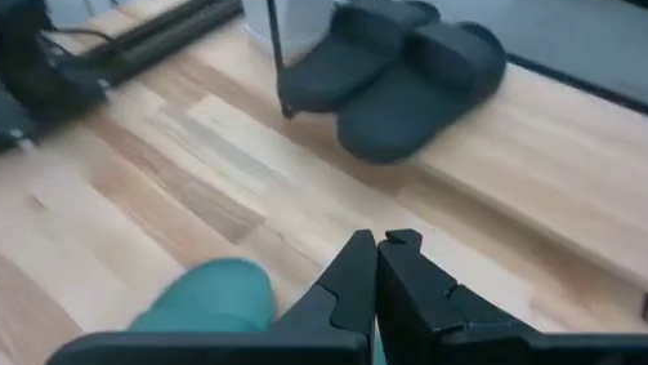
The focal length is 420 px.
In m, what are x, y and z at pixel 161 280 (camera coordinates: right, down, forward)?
(-0.143, 0.086, 0.373)

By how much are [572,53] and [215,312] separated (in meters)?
2.249

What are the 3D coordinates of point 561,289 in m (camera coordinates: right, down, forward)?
(0.205, 0.092, 0.357)

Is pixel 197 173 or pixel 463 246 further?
pixel 197 173

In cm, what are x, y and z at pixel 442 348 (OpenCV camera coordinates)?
(1.6, 2.3, 5.7)

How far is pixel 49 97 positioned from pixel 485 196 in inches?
19.09

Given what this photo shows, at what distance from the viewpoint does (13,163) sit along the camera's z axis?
0.465m

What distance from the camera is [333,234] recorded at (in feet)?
1.310

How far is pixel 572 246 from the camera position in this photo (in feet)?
1.118

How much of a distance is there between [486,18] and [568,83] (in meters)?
0.621

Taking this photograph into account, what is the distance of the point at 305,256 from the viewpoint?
15.15 inches

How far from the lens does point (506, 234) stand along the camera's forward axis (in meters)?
0.394

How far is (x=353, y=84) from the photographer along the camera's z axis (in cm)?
42.1

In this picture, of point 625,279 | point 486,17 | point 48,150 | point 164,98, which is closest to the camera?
point 625,279

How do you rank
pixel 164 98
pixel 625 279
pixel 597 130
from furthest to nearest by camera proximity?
1. pixel 164 98
2. pixel 597 130
3. pixel 625 279

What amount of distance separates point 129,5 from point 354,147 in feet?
1.669

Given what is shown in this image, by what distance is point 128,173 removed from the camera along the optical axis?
45.2 cm

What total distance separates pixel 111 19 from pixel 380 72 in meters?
0.454

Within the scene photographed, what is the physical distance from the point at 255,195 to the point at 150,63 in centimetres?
28.0

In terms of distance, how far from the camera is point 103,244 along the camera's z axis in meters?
0.398

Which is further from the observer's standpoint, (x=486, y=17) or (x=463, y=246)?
(x=486, y=17)

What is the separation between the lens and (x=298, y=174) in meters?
0.447
